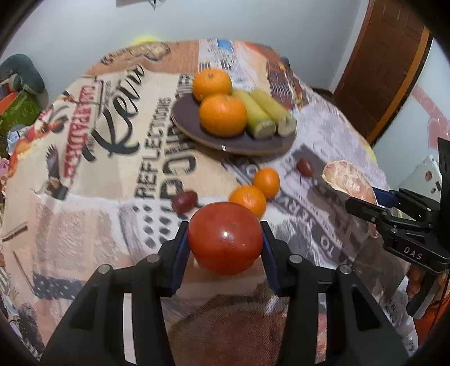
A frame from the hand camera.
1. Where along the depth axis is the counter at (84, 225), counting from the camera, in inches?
Approximately 5.1in.
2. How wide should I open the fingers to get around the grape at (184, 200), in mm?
Roughly 19mm.
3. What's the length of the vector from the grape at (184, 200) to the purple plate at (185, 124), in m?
0.111m or so.
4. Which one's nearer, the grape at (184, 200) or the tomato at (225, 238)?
The closer one is the tomato.
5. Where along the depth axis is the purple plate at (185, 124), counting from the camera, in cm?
The camera is 21.7cm from the purple plate at (185, 124).
